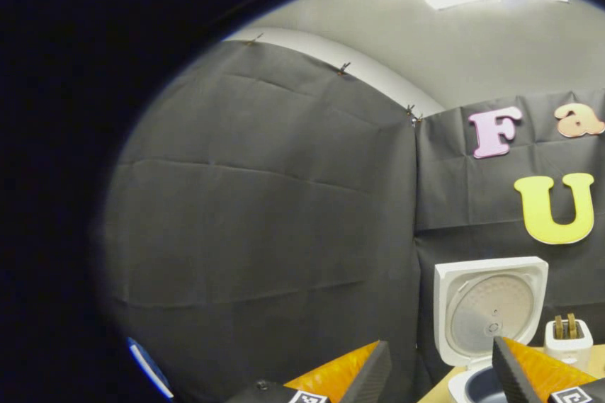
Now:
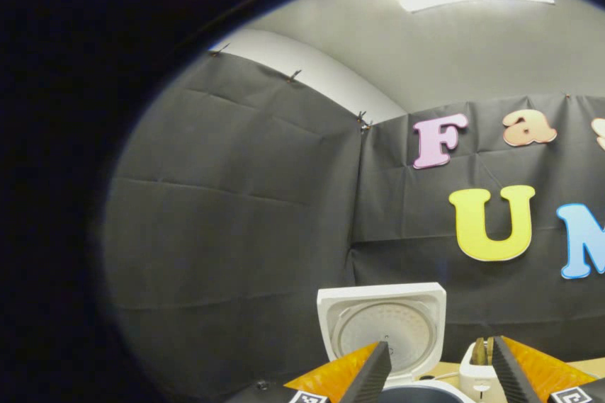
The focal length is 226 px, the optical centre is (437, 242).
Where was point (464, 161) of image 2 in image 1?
[524, 151]
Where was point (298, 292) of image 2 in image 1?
[367, 281]
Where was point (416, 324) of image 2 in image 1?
[522, 296]
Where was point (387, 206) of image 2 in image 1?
[450, 194]
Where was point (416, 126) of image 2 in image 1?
[472, 118]
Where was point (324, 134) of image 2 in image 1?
[380, 125]
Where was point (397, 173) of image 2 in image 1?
[458, 162]
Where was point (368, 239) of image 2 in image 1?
[433, 227]
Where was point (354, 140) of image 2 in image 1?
[407, 132]
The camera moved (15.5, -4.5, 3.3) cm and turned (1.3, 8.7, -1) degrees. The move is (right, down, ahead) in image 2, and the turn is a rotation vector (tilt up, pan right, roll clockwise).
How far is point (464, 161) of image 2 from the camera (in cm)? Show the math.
In image 1: (524, 151)
Lens distortion: too large to triangulate
Depth ≈ 96.9 cm
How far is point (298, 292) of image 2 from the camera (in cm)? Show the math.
In image 1: (367, 281)
Lens distortion: too large to triangulate
Depth ≈ 79.5 cm
